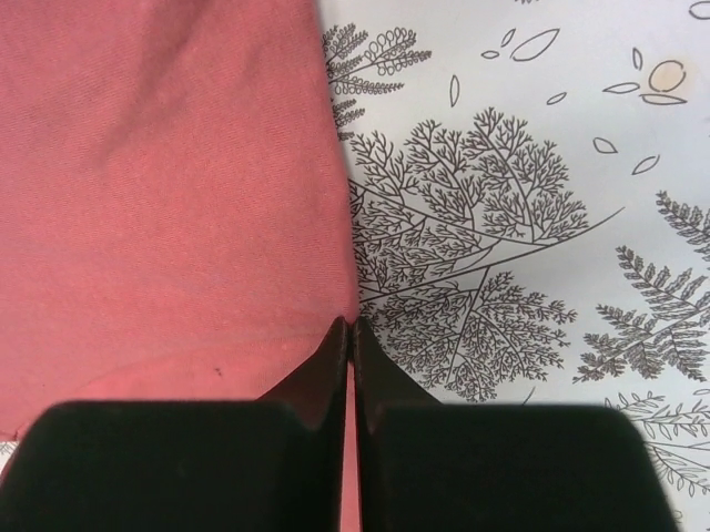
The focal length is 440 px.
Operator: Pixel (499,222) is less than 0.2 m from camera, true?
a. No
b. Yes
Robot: b
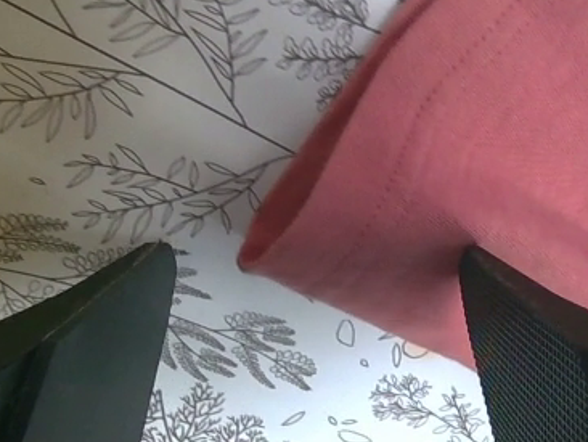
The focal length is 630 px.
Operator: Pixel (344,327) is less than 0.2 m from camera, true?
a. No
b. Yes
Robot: b
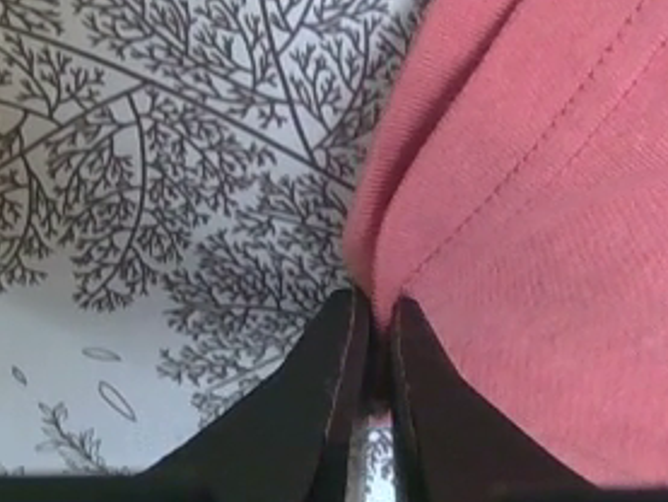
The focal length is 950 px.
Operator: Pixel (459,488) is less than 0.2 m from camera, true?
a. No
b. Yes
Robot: b
